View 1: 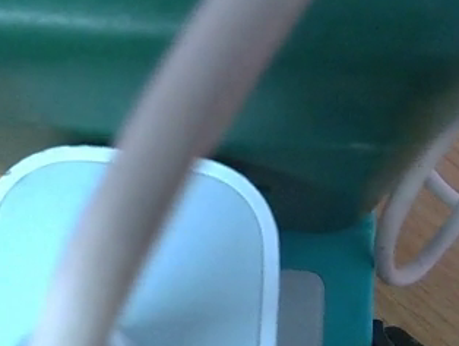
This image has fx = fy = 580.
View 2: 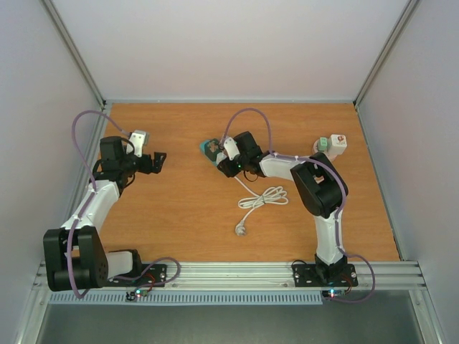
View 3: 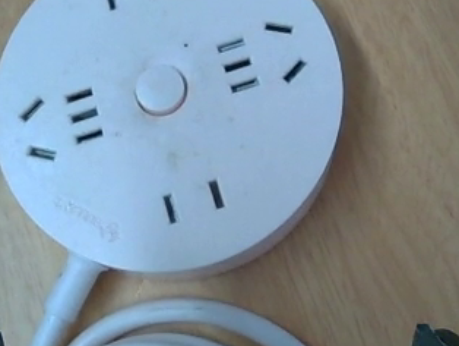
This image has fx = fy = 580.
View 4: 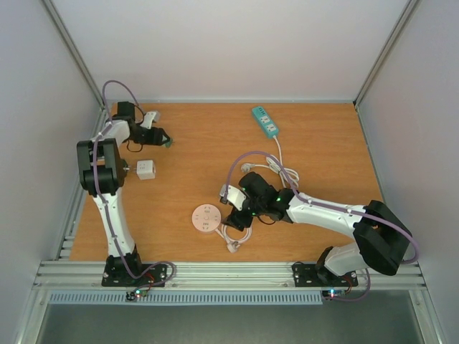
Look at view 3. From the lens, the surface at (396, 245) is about 174 millimetres away.
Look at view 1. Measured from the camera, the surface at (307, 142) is 58 millimetres away.
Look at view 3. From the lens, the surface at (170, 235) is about 152 millimetres away.
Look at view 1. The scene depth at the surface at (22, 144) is 70 millimetres.
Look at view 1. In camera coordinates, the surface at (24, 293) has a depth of 62 millimetres.
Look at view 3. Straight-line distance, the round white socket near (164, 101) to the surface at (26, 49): 46 millimetres.
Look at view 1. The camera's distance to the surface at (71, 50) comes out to 45 millimetres.
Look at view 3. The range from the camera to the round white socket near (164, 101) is 158 millimetres.
